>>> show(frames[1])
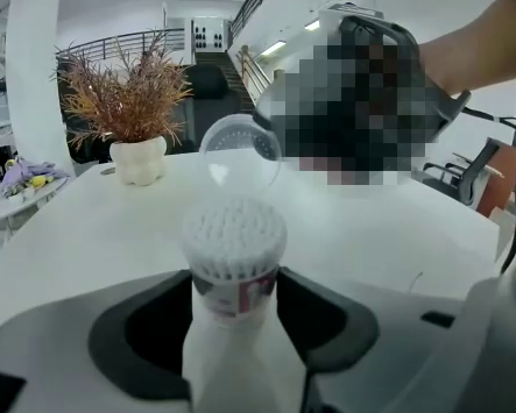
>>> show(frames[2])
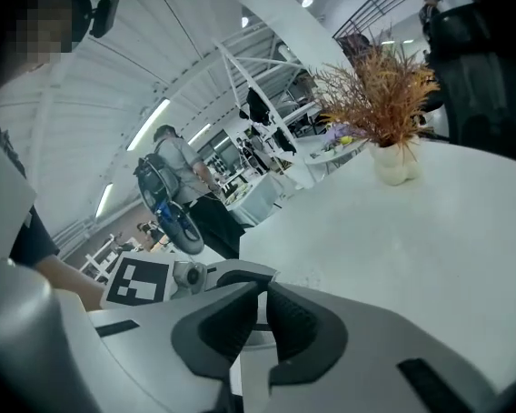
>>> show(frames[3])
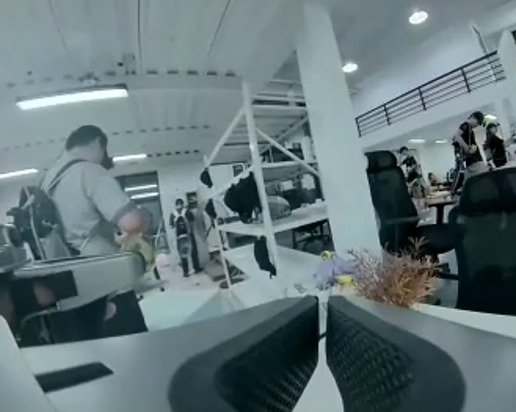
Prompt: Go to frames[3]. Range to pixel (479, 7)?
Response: Around 2866 mm.

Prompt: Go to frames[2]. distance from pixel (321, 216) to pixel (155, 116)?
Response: Around 2702 mm.

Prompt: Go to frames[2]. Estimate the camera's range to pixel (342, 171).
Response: Around 350 mm.

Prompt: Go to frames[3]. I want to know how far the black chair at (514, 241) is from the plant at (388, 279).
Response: Around 668 mm.

